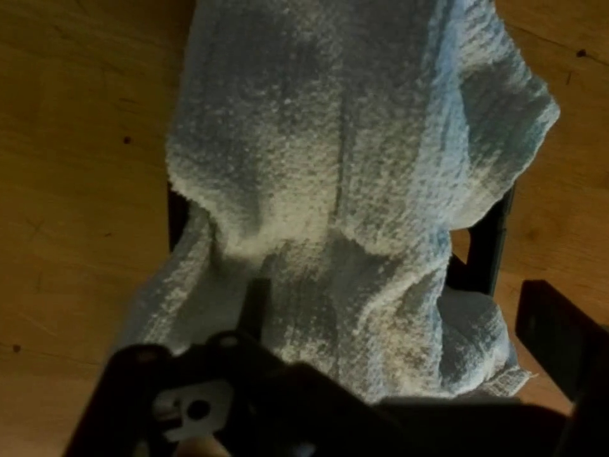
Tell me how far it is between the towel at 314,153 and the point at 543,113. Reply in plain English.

About 8.4cm.

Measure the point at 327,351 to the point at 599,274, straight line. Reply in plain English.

~27.8cm

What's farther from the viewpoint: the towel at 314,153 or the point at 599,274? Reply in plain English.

The point at 599,274 sits farther back.

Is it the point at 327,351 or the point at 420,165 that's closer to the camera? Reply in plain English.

That's the point at 420,165.

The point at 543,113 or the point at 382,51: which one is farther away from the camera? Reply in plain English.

I think the point at 543,113.

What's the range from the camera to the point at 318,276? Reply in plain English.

Somewhere near 18.1cm.

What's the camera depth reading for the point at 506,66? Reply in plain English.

Close to 16.5cm.

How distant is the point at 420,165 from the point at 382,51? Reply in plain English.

Estimated: 3.7cm.

